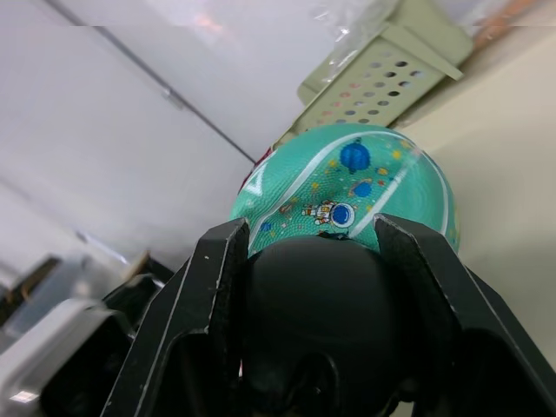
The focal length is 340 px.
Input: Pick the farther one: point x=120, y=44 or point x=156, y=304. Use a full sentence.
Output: Of point x=120, y=44 and point x=156, y=304, the one with the larger depth is point x=120, y=44.
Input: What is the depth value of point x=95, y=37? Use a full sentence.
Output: The depth of point x=95, y=37 is 973 mm.
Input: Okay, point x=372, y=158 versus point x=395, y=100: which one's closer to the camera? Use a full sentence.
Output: In the depth comparison of point x=372, y=158 and point x=395, y=100, the closer one is point x=372, y=158.
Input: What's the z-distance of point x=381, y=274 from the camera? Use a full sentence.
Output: The distance between the lens and point x=381, y=274 is 75 mm.
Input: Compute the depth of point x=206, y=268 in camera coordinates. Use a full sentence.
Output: In this image, the depth of point x=206, y=268 is roughly 66 mm.
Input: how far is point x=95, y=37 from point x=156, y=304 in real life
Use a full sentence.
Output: The distance from point x=156, y=304 to point x=95, y=37 is 1161 mm.
